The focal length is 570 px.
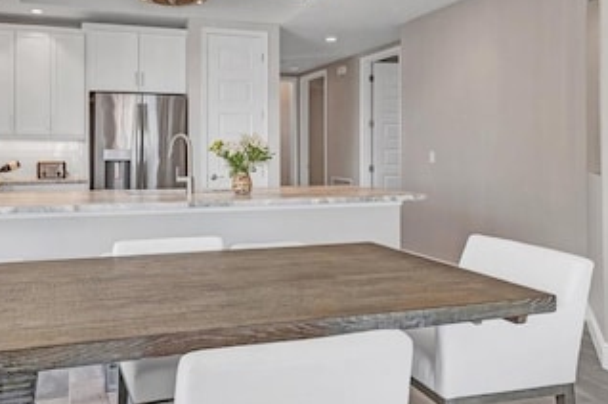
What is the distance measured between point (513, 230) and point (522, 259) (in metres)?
2.78

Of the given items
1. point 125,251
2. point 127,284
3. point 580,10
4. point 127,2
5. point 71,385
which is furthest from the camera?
point 127,2

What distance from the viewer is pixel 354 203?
3509 mm

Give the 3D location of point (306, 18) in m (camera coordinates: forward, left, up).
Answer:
(5.50, -0.01, 1.82)

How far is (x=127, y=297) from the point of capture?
1518mm

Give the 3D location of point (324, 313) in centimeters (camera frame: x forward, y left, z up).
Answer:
(142, -4, -27)

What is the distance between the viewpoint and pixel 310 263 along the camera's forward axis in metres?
2.08

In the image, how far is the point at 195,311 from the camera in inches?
55.6

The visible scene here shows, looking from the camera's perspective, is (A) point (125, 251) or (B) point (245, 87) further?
(B) point (245, 87)

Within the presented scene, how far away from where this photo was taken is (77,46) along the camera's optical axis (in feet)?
17.3

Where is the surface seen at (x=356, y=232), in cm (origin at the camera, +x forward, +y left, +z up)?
(367, -32, -19)

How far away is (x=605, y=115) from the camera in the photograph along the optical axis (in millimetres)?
3281

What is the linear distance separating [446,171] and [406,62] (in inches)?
52.1

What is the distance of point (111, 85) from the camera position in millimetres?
5350

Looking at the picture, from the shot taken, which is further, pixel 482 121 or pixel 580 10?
pixel 482 121

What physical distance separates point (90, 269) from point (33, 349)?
0.82 meters

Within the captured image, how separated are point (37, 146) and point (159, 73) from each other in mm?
1456

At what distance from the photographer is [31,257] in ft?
9.49

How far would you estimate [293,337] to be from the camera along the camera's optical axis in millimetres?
1341

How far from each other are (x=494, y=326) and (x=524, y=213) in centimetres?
296

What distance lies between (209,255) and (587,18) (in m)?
3.11

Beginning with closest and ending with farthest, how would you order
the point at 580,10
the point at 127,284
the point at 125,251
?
1. the point at 127,284
2. the point at 125,251
3. the point at 580,10
